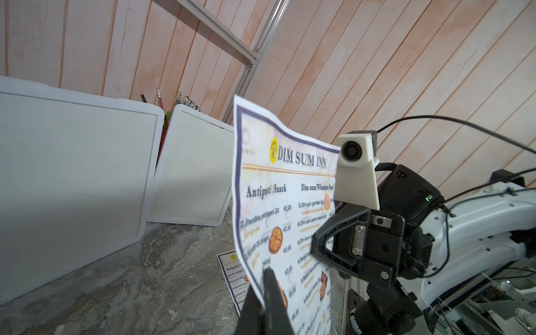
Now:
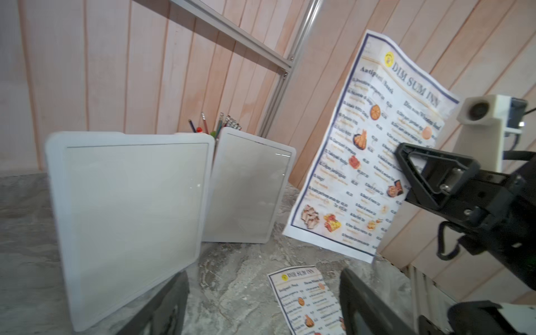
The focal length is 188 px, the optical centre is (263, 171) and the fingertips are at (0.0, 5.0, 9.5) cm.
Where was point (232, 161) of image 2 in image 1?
[186, 142]
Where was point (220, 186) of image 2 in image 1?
[171, 168]
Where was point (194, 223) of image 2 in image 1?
[137, 202]
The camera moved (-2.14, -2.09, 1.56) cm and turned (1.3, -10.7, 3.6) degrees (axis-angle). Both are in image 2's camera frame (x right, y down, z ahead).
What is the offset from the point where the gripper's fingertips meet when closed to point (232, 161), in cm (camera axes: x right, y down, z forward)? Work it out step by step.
Same point in image 1: (186, 142)
Lens distortion: small, but non-square pixels can throw off triangulation
Depth: about 33.1 cm
Right of the camera = (x - centre x) * depth / focal length = (232 - 263) * 33.1 / 188 = -5.5 cm
Down from the camera = (y - centre y) * depth / focal length = (161 - 171) * 33.1 / 188 = -1.8 cm
From the fingertips = (right, down, depth) - fingertips = (-5.5, -1.8, 33.1) - (0.0, 5.0, 9.5) = (-5.5, -6.8, 23.6) cm
Between the fingers? no
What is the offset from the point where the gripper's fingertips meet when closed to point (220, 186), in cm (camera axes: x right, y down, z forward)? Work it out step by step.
Same point in image 1: (171, 168)
Lens distortion: small, but non-square pixels can throw off triangulation
Depth: about 33.2 cm
Right of the camera = (x - centre x) * depth / focal length = (220 - 263) * 33.2 / 188 = -7.6 cm
Down from the camera = (y - centre y) * depth / focal length = (186 - 171) * 33.2 / 188 = 2.6 cm
From the fingertips = (right, down, depth) - fingertips = (-7.6, 2.6, 33.2) - (0.0, 5.0, 9.5) = (-7.6, -2.4, 23.7) cm
Between the fingers? no
